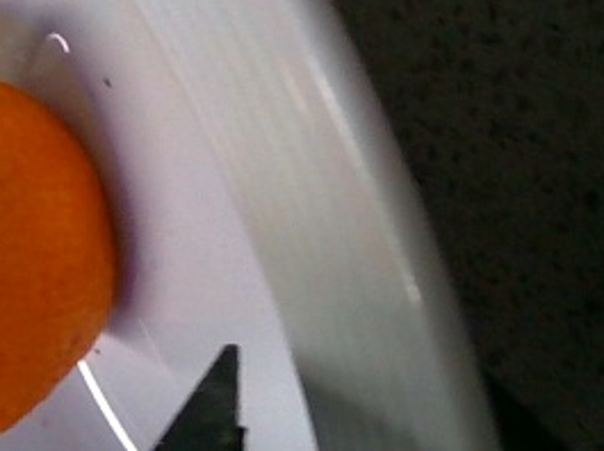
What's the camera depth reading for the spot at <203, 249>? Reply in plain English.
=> 14.1 centimetres.
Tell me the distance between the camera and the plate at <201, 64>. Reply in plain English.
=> Around 7.0 centimetres.
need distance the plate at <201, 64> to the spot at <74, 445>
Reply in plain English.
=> Roughly 14.6 centimetres.
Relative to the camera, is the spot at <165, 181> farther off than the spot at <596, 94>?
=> Yes.
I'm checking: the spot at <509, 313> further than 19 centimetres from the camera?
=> No.
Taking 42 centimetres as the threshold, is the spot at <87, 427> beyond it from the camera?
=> No.
